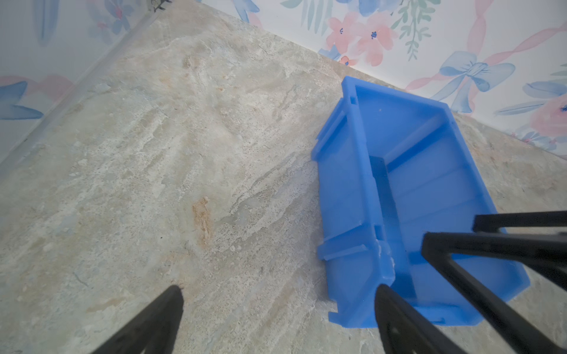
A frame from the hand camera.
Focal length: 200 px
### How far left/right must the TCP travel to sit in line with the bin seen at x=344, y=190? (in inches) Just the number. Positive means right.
+2.8

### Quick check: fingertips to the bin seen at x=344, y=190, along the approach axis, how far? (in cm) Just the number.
12.5

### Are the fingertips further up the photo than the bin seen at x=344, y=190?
no

